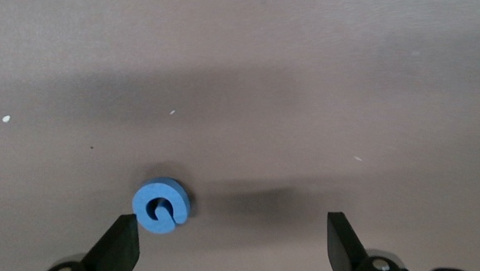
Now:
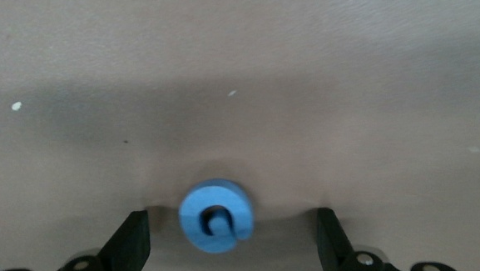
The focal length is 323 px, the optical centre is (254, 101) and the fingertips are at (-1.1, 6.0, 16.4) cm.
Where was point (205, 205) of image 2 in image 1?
[151, 197]
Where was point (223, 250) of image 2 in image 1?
[166, 231]
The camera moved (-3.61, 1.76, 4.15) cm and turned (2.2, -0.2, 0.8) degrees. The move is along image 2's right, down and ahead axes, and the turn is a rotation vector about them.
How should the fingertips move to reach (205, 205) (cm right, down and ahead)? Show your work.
Same point in image 1: (151, 197)
Lens distortion: small
Corrected for the turn = (151, 197) rotated by (-2.2, 0.2, -0.8) degrees = (152, 212)
Parallax in x = 152 − 205 = -53 px
Pixels from centre = 152 − 254 = -102 px
Depth = (focal length × move right − pixels from centre × move ahead) / parallax = (323 × (-3.61) − (-102) × 4.15) / (-53) = (-1166.03 − (-423.3)) / (-53) = -742.73 / (-53) = 14.0 cm
Right of the camera = (x − centre x) × depth / focal length = (205 − 254) × 14.0 / 323 = -2.1 cm
Down from the camera = (y − centre y) × depth / focal length = (205 − 101) × 14.0 / 323 = 4.5 cm
From the fingertips = (right, down, depth) − fingertips = (-2.1, 4.5, 14.0) − (-1.1, 6.0, 16.4) = (-1.0, -1.5, -2.4) cm
Between the fingers? maybe
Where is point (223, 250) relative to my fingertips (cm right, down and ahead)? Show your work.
Same point in image 1: (166, 231)
Lens distortion: small
Corrected for the turn = (166, 231) rotated by (-2.2, 0.2, -0.8) degrees = (168, 247)
Parallax in x = 168 − 223 = -55 px
Pixels from centre = 168 − 254 = -86 px
Depth = (focal length × move right − pixels from centre × move ahead) / parallax = (323 × (-3.61) − (-86) × 4.15) / (-55) = (-1166.03 − (-356.9)) / (-55) = -809.13 / (-55) = 14.7 cm
Right of the camera = (x − centre x) × depth / focal length = (223 − 254) × 14.7 / 323 = -1.4 cm
Down from the camera = (y − centre y) × depth / focal length = (250 − 101) × 14.7 / 323 = 6.8 cm
From the fingertips = (right, down, depth) − fingertips = (-1.4, 6.8, 14.7) − (-1.1, 6.0, 16.4) = (-0.3, 0.8, -1.7) cm
Between the fingers? yes
